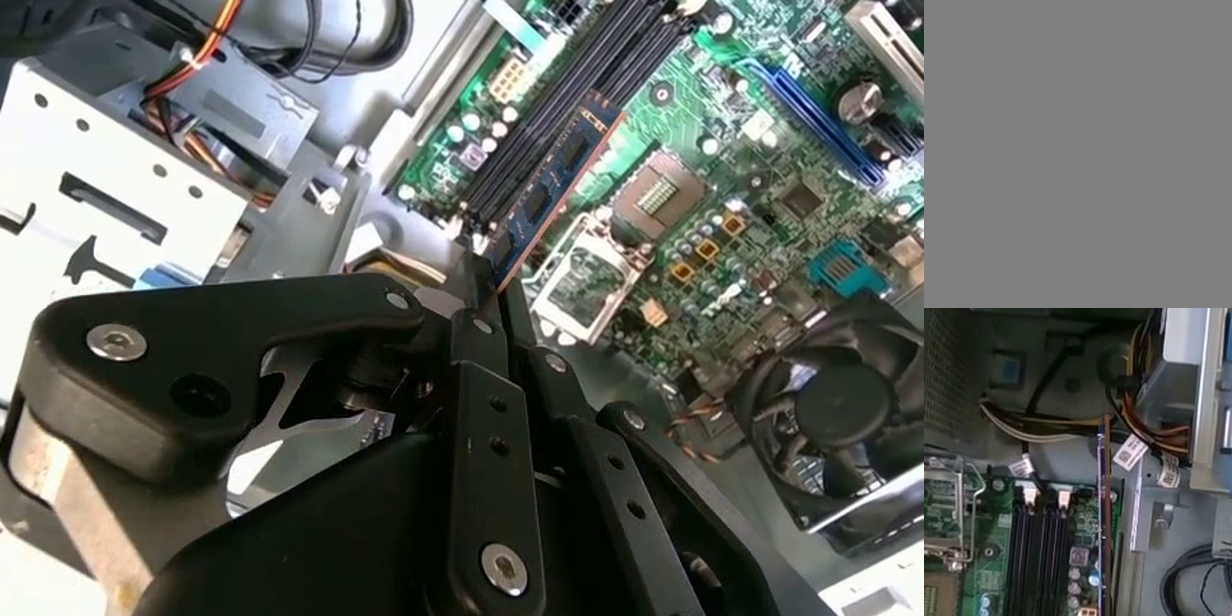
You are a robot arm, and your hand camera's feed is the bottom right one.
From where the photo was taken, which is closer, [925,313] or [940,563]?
[925,313]

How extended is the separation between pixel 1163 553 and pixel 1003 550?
0.347 feet

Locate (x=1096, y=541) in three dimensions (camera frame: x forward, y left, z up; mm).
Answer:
(320, -12, -51)

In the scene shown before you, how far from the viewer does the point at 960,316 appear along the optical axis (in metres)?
0.24

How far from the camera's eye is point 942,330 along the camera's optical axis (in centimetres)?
22.0

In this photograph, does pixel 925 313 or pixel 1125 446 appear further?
pixel 1125 446

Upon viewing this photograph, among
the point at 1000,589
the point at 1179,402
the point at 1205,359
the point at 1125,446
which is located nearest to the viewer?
the point at 1205,359

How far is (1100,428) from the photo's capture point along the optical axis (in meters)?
0.32

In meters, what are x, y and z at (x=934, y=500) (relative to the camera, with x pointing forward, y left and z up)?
(0.320, 0.092, -0.025)

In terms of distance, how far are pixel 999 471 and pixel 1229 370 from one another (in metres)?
0.19

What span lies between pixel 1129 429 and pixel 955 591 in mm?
150

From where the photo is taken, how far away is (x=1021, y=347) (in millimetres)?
334

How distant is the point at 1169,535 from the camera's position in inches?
13.11

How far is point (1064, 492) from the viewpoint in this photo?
1.006 ft

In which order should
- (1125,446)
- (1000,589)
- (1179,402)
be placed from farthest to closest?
(1000,589) → (1125,446) → (1179,402)

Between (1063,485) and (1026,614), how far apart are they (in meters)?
0.08

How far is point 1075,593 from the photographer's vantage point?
30.9 cm

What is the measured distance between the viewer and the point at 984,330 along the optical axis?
300 mm

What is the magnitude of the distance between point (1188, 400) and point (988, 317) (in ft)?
0.45

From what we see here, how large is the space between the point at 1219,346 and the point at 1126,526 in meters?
0.17

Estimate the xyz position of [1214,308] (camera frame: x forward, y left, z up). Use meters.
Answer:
(0.176, -0.047, 0.053)

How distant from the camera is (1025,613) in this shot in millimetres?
313
